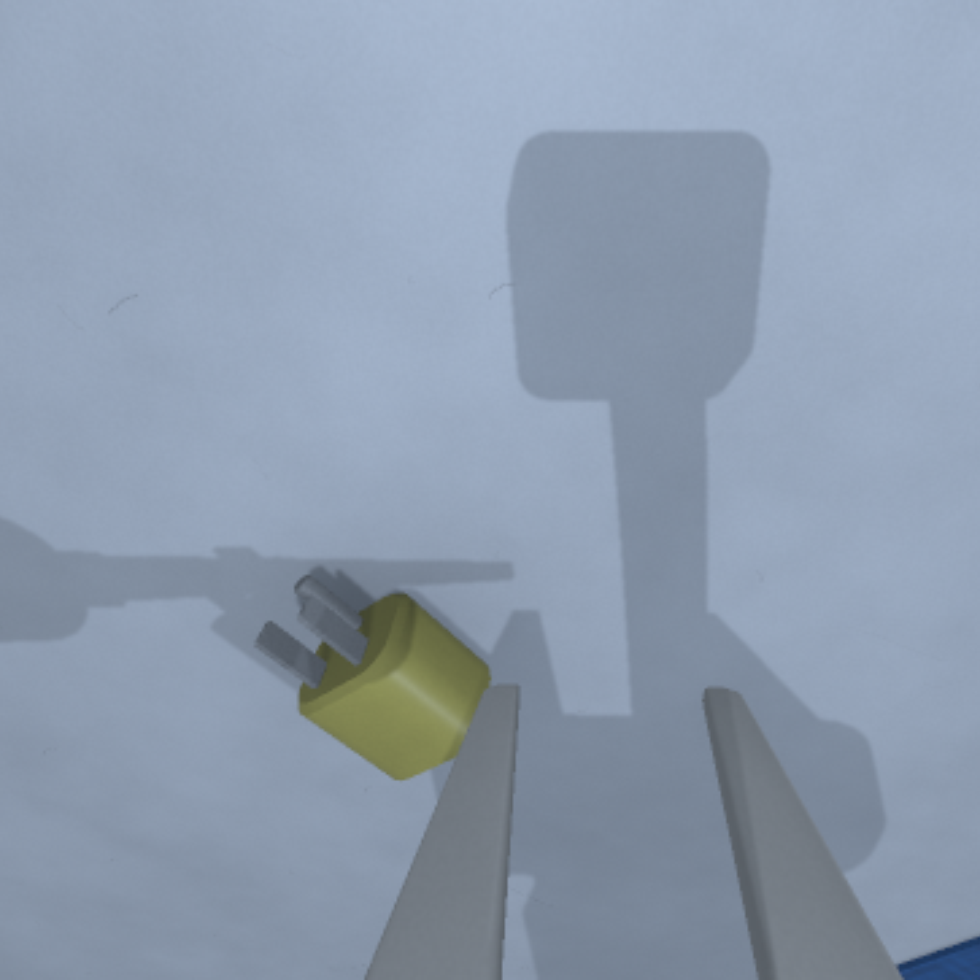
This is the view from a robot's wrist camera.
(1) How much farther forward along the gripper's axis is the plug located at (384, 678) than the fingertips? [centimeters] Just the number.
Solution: 0.9
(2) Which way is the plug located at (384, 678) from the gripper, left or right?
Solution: left
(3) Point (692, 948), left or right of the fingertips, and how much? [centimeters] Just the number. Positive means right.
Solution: 4.2
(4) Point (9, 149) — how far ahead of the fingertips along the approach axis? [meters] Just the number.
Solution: 0.036
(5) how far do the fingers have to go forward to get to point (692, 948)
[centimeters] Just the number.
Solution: 3.0
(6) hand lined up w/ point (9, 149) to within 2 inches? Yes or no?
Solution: no
